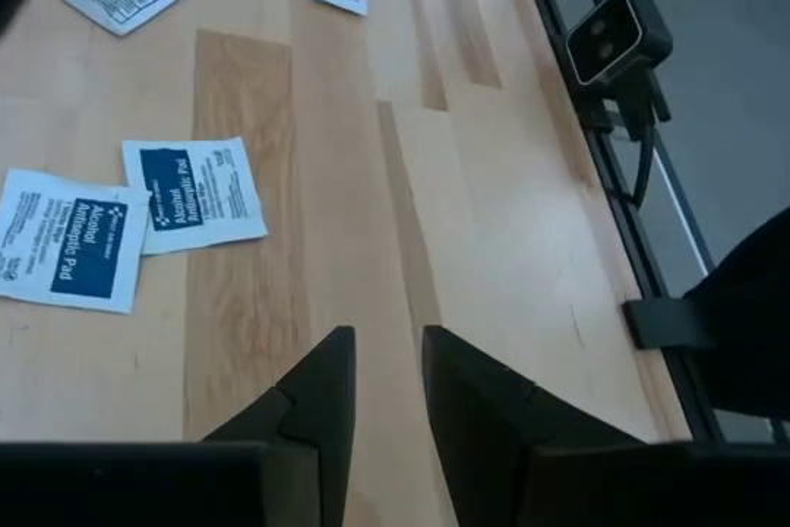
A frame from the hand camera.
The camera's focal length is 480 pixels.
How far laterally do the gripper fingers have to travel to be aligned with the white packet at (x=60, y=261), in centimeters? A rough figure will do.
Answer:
11 cm left, roughly.
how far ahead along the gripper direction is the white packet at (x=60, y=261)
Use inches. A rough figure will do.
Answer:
I'd say 2 in.
